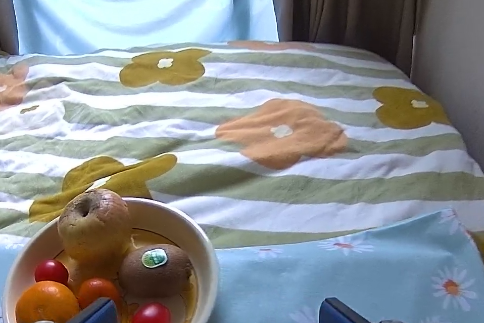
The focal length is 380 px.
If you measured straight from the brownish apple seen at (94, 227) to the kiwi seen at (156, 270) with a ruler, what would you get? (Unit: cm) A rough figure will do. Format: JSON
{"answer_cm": 7}

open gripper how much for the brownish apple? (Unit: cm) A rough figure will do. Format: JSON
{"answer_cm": 7}

